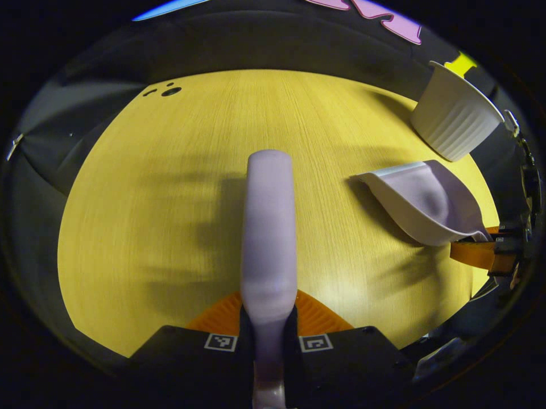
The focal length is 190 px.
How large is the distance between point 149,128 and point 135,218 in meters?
0.198

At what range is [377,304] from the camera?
0.151 meters

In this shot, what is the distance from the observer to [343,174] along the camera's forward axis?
22.1 cm

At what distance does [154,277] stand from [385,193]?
27.8 centimetres

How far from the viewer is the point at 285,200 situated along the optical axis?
125mm

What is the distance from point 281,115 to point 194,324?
12.52 inches

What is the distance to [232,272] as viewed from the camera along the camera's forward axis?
6.32 inches

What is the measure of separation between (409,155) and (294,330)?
0.357 meters

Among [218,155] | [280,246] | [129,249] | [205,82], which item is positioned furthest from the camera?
[205,82]

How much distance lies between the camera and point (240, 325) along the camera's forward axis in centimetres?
8.2

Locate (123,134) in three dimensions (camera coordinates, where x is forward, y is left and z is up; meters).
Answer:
(0.240, 0.292, 0.158)

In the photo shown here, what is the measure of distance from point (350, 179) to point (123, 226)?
0.297 metres

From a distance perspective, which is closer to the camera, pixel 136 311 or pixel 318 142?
pixel 136 311

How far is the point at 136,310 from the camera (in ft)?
0.414

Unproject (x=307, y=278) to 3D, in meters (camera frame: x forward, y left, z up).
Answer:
(0.163, -0.035, -0.083)

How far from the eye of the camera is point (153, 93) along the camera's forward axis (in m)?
0.315

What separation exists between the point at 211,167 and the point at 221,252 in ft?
0.384

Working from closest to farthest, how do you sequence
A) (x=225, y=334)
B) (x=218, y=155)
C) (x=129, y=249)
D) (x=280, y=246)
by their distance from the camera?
(x=225, y=334)
(x=280, y=246)
(x=129, y=249)
(x=218, y=155)

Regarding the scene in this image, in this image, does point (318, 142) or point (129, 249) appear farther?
point (318, 142)

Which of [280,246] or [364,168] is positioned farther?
[364,168]

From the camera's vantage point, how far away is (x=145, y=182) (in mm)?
198

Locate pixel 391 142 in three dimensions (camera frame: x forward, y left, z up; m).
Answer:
(0.268, -0.221, 0.131)

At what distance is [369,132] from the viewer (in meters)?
0.273
